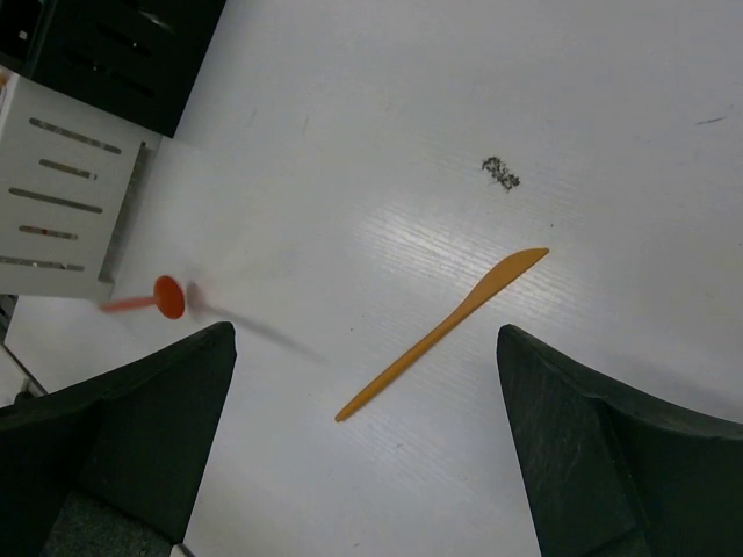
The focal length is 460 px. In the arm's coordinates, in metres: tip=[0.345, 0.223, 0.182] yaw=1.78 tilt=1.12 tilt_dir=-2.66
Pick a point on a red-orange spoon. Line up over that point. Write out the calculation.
Red-orange spoon: at (168, 298)
Spot straight below the gripper: (498, 344)
Offset right in the picture ≈ -0.309 m
Offset up in the picture ≈ 0.045 m
Picture right, in the arm's axes = (cos(yaw), sin(yaw)) = (cos(1.78), sin(1.78)) = (-0.208, 0.978)
Picture up, in the arm's axes = (-sin(yaw), cos(yaw)) = (-0.978, -0.208)
Move = offset right × picture right + offset up × picture up = -0.309 × (-0.208, 0.978) + 0.045 × (-0.978, -0.208) = (0.020, -0.312) m
Goal = tip + move = (0.345, 0.223) + (0.020, -0.312) = (0.365, -0.089) m
Length of the move = √(0.020² + (-0.312)²) = 0.313 m
Lined up before moving (within 0.02 m)? 0.313 ≥ 0.02, so no
